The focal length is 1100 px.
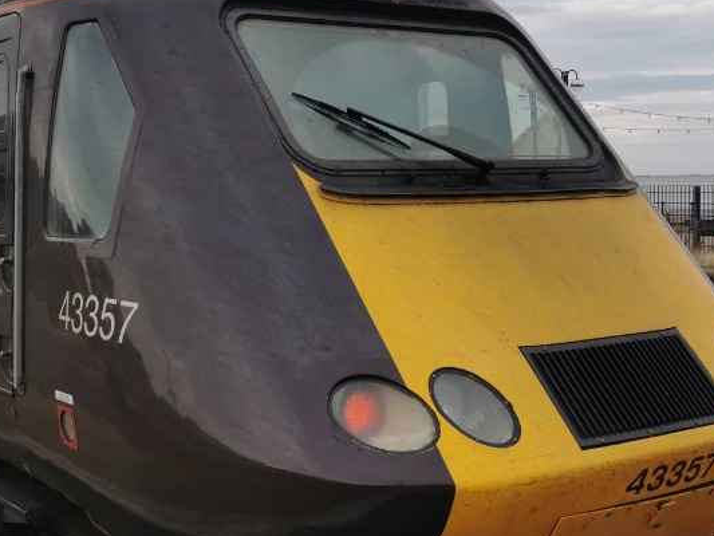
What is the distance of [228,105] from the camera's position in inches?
149

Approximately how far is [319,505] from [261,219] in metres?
0.95

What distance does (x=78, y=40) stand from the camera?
13.5 ft

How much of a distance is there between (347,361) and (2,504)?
7.45 feet

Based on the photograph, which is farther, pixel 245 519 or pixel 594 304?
pixel 594 304

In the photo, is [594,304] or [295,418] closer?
[295,418]

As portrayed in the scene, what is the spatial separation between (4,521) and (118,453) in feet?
5.03

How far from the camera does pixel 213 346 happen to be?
334 cm

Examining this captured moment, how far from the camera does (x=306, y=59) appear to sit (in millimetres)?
4114

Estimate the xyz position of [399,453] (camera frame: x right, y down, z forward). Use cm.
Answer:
(12, 52, 315)

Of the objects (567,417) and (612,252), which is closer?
(567,417)

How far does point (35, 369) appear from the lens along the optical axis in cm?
417

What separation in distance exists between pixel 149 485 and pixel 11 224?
4.60 ft

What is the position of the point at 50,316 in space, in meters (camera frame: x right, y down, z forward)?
(-1.16, 0.19, 4.07)

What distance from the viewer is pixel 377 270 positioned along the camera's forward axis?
3.53m

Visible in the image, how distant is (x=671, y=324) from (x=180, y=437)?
187 centimetres

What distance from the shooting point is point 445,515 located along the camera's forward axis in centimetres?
313

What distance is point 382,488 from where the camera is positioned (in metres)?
3.07

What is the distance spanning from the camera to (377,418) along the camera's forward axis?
322 cm

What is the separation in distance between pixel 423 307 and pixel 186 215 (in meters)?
0.82

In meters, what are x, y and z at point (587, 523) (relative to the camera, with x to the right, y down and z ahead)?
(0.70, 0.78, 3.48)
